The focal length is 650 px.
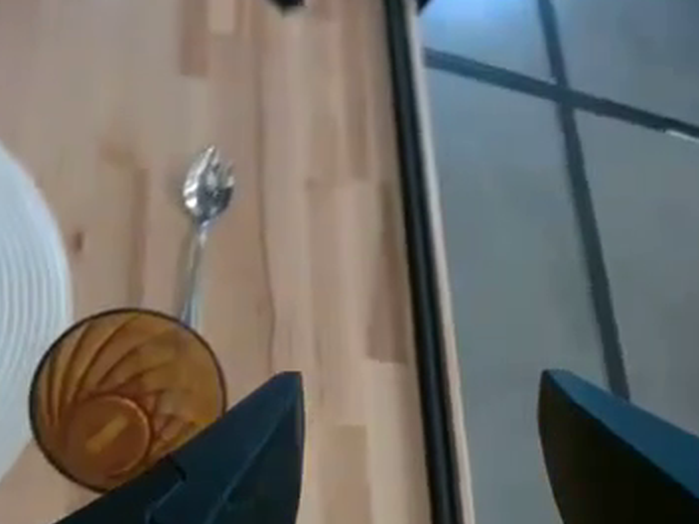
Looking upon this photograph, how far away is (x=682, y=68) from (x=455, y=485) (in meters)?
2.49

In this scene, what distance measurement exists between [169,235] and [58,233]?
7.9cm

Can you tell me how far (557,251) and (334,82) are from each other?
4.571ft

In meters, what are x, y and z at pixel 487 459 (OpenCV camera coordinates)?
(0.333, 0.475, 1.521)

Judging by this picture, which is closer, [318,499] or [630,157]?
[318,499]

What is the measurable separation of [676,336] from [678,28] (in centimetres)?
135.8

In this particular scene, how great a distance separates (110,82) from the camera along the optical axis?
540 mm

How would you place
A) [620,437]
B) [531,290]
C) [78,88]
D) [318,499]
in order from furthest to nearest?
[531,290] > [78,88] > [318,499] > [620,437]

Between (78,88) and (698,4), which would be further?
(698,4)

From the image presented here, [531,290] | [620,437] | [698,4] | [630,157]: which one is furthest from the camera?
[698,4]

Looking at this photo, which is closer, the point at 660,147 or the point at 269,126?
the point at 269,126

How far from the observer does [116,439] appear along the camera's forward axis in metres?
0.43

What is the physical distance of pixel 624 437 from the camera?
7.7 cm

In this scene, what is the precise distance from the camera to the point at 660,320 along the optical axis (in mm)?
1951

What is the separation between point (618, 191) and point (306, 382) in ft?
6.05

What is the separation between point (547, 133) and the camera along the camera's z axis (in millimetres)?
2044

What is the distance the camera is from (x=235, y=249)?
531mm

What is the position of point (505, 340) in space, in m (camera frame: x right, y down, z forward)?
(0.411, 0.207, 1.681)

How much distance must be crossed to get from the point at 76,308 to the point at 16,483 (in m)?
0.12

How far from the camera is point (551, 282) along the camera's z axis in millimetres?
1825

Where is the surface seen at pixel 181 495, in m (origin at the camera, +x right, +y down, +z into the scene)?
(-0.017, 0.024, 0.065)

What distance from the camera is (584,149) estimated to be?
2.10m

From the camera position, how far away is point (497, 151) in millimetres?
1928
